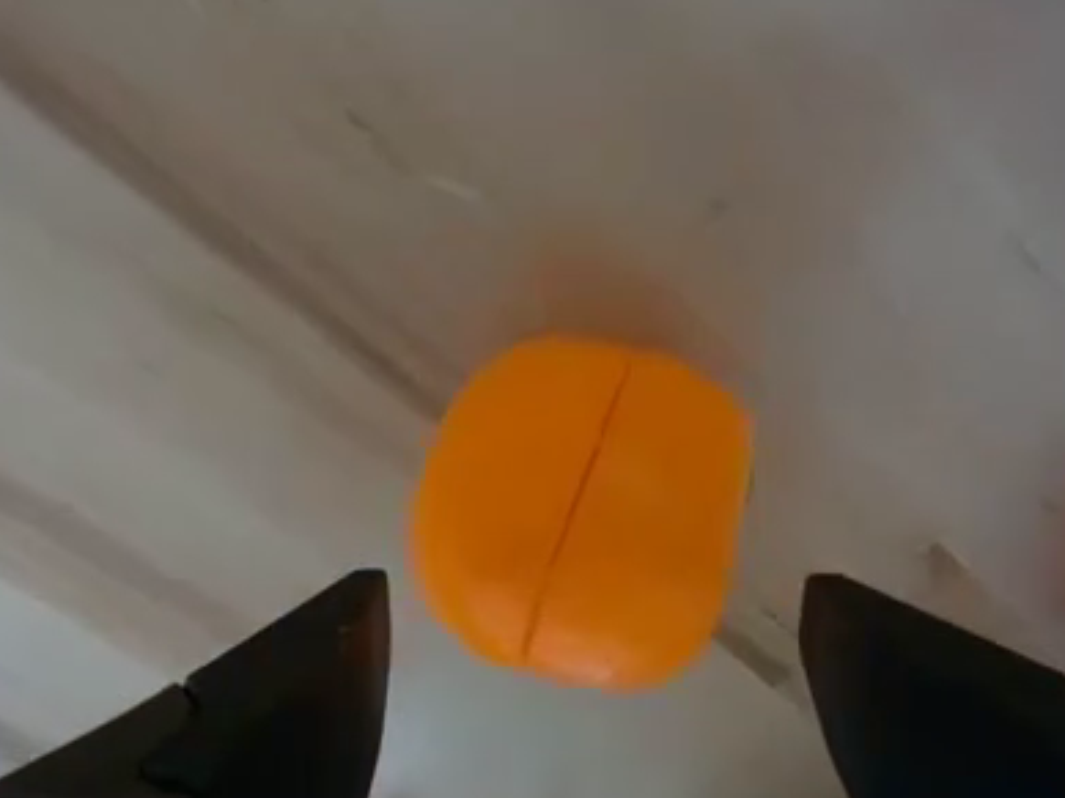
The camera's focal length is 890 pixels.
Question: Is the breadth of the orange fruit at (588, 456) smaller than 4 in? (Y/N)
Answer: Y.

